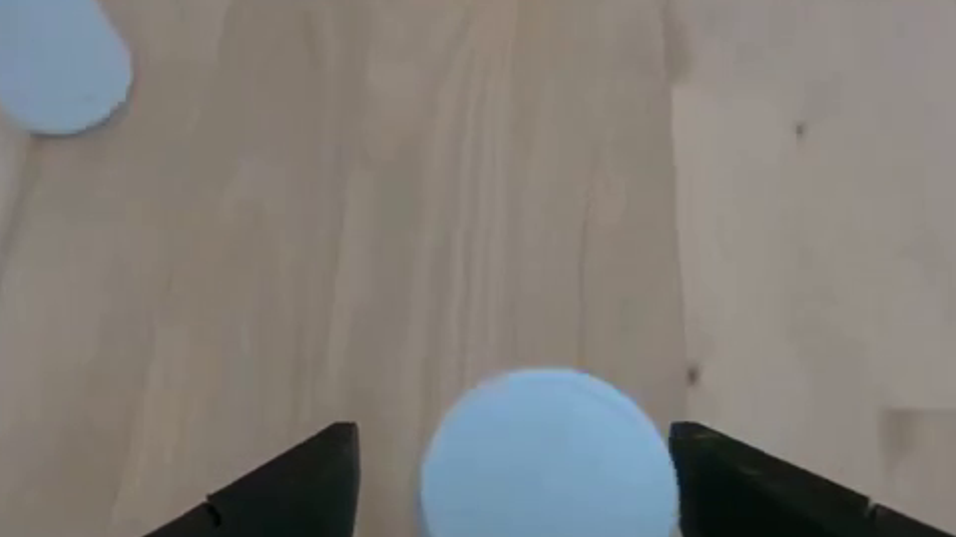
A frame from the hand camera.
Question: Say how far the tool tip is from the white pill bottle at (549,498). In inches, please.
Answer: 1.0 in

